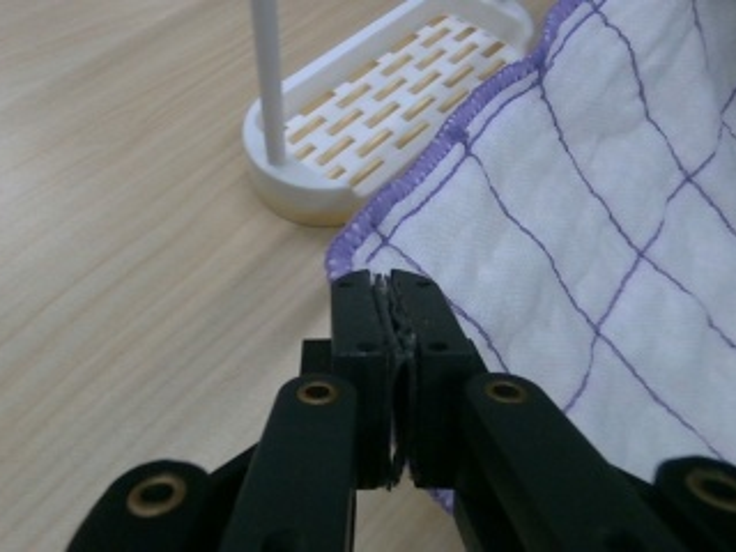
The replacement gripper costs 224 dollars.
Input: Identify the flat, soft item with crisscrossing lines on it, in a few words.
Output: A white cloth
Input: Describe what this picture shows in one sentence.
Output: A black gripper points toward a white cloth with purple stitching and a white slotted tray on a light wood-grain surface.
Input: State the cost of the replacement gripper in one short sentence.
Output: The replacement gripper costs 224 dollars.
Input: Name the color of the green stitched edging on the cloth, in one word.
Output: Purple
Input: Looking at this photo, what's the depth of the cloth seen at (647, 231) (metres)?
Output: 0.211 metres
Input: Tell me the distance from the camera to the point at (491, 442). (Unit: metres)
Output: 0.062 metres
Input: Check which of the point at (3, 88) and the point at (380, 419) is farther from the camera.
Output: The point at (3, 88)
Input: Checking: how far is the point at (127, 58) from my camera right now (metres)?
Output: 0.258 metres
